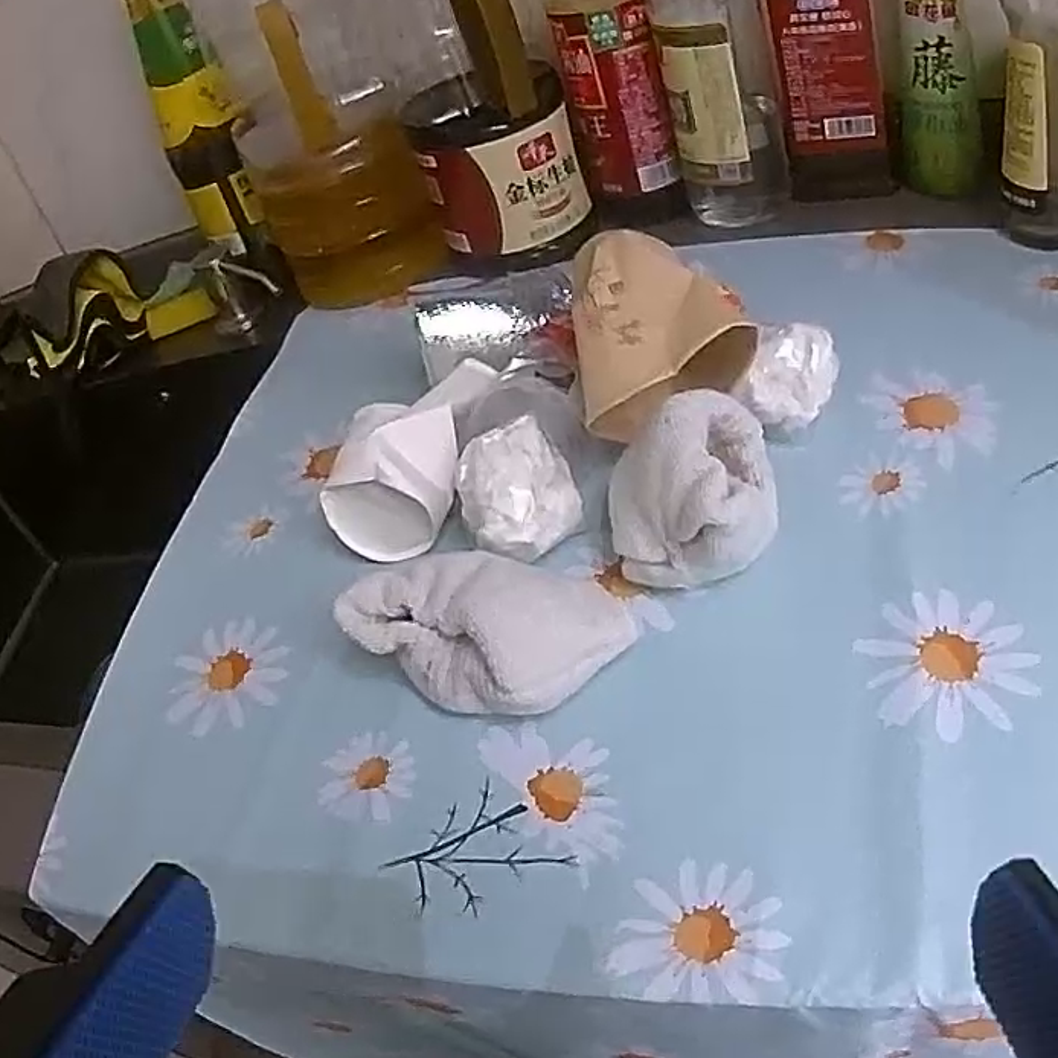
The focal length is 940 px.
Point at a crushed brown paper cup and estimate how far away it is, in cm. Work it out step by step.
Pixel: (657, 325)
Opposite edges: (578, 356), (719, 283)
Span in pixels = sqrt((719 - 578)^2 + (356 - 283)^2) = 159 px
True span: about 6.7 cm
Depth = focal length * true span / span in pixels = 940 * 6.7 / 159 = 39.6 cm
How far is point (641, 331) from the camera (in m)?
0.376
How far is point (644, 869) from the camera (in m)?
0.304
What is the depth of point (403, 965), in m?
0.303
